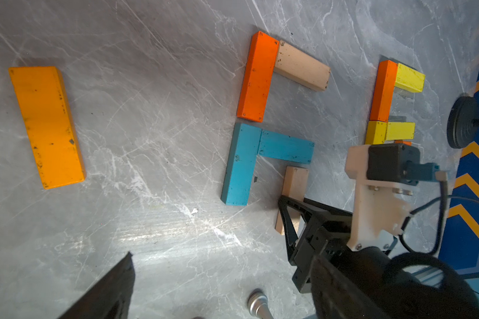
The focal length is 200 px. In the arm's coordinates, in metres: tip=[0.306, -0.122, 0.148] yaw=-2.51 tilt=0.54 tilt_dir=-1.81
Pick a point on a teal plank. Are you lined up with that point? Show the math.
Teal plank: pixel (241, 163)
Where the gripper would land: (172, 189)
Offset right in the picture ~ 0.075 m
Offset up in the picture ~ 0.023 m
Picture right, in the arm's axes = (cos(yaw), sin(yaw)) = (cos(-2.51), sin(-2.51)) = (-0.807, -0.590)
Picture up, in the arm's axes = (-sin(yaw), cos(yaw)) = (0.590, -0.807)
Move = offset right * picture right + offset up * picture up = 0.075 * (-0.807, -0.590) + 0.023 * (0.590, -0.807) = (-0.047, -0.063) m
New position = tip + move = (0.306, -0.122) + (-0.047, -0.063) = (0.259, -0.185) m
Distance to move = sqrt((-0.047)**2 + (-0.063)**2) = 0.079 m
Lined up (within 0.02 m)? 0.079 >= 0.02, so no
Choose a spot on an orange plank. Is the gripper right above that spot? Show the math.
Orange plank: pixel (263, 52)
Where the gripper would land: (172, 189)
Offset right in the picture ~ 0.101 m
Offset up in the picture ~ 0.139 m
Picture right, in the arm's axes = (cos(yaw), sin(yaw)) = (cos(-2.51), sin(-2.51)) = (-0.807, -0.590)
Picture up, in the arm's axes = (-sin(yaw), cos(yaw)) = (0.590, -0.807)
Move = offset right * picture right + offset up * picture up = 0.101 * (-0.807, -0.590) + 0.139 * (0.590, -0.807) = (0.001, -0.172) m
New position = tip + move = (0.306, -0.122) + (0.001, -0.172) = (0.307, -0.294) m
Distance to move = sqrt(0.001**2 + (-0.172)**2) = 0.172 m
Lined up (within 0.02 m)? 0.172 >= 0.02, so no
